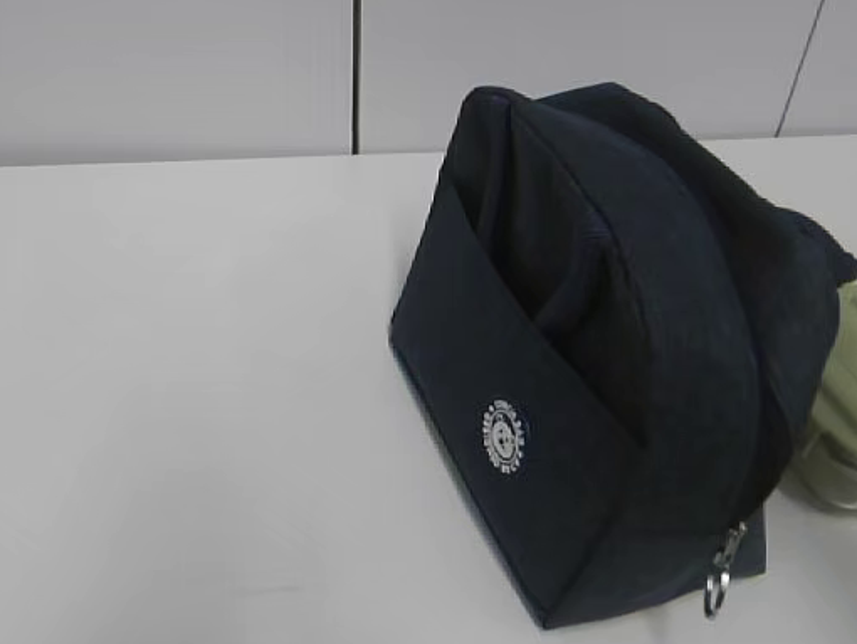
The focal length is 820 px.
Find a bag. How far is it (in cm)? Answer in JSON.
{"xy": [614, 328], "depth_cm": 33.8}
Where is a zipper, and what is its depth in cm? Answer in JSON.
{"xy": [723, 562], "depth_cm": 36.4}
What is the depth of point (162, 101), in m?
0.677
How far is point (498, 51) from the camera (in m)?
0.685
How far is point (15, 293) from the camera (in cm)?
56.1
